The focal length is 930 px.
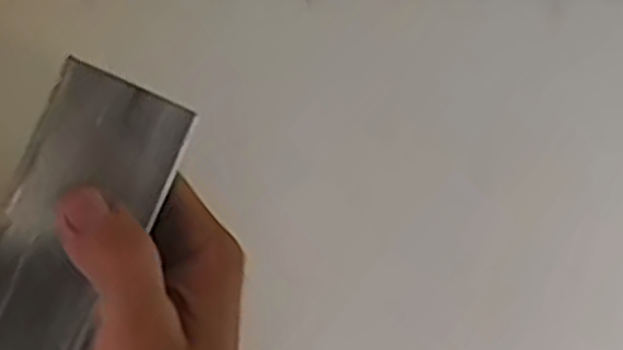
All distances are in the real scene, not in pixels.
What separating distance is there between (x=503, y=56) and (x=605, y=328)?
0.569m

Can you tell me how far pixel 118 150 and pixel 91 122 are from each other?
1.4 centimetres

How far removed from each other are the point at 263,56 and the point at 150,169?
0.333 metres

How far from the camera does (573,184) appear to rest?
84.4 centimetres

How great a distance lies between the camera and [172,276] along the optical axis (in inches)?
13.52

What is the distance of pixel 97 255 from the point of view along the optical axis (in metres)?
0.321

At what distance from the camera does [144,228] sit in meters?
0.336

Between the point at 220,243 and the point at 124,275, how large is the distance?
49mm

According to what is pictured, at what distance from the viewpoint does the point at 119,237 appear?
32.4 cm

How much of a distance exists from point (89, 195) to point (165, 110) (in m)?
0.042

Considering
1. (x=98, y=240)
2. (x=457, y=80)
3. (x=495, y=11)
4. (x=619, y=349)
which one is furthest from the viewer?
(x=619, y=349)

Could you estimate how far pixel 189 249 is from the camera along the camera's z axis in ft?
1.144

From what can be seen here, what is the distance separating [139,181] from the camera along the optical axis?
1.105 feet

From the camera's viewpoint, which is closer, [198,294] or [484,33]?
[198,294]

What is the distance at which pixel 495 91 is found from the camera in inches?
25.66

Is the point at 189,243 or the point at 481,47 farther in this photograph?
the point at 481,47

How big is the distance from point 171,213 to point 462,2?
27.3cm

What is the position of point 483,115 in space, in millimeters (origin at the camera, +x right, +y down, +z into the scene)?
(125, -43, 678)

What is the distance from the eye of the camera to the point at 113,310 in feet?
1.054

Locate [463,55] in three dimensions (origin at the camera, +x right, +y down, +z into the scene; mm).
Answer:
(99, -78, 611)

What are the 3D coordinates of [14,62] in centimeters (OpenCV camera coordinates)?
(-11.1, -4.2, 35.0)

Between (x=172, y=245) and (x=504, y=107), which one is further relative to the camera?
(x=504, y=107)

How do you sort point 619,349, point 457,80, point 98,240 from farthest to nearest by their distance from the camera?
point 619,349 > point 457,80 > point 98,240
